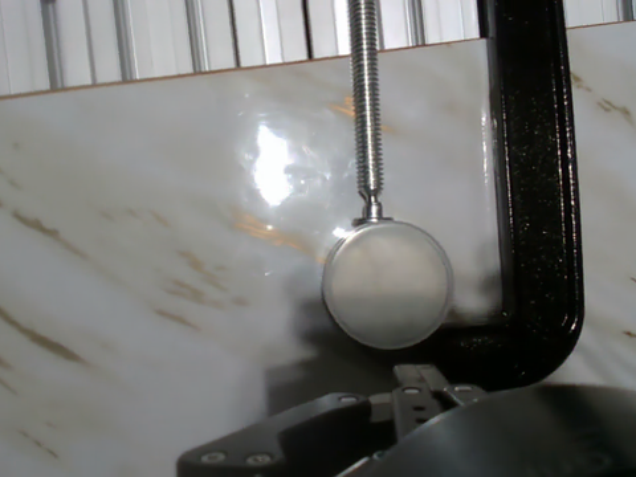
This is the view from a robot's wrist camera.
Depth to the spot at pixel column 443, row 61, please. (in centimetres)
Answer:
The spot at pixel column 443, row 61 sits about 37.9 centimetres away.
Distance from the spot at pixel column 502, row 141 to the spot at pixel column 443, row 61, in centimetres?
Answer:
Straight line: 6.3 centimetres.
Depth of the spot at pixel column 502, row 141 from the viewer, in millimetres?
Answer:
It's roughly 367 millimetres from the lens.
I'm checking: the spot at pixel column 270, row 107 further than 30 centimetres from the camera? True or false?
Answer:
true
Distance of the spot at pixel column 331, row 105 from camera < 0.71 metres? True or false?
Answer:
true
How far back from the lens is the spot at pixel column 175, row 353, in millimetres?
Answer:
Depth: 377 millimetres.
